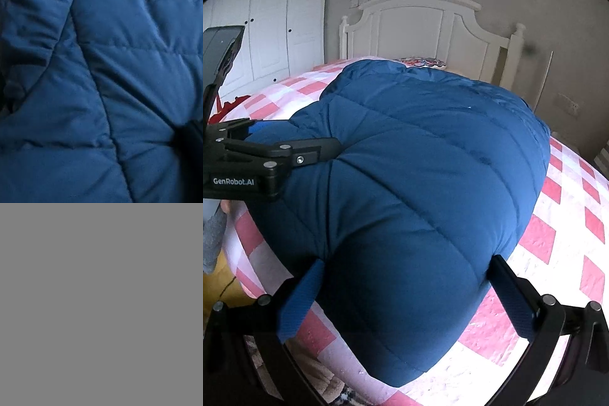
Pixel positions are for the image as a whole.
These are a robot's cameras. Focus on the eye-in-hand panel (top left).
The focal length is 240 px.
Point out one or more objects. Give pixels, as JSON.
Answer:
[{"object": "blue jacket", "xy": [145, 78]}]

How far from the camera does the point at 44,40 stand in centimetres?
11.2

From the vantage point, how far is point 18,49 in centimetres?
10.8

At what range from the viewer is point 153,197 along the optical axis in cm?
9.5

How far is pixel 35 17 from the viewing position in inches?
4.53
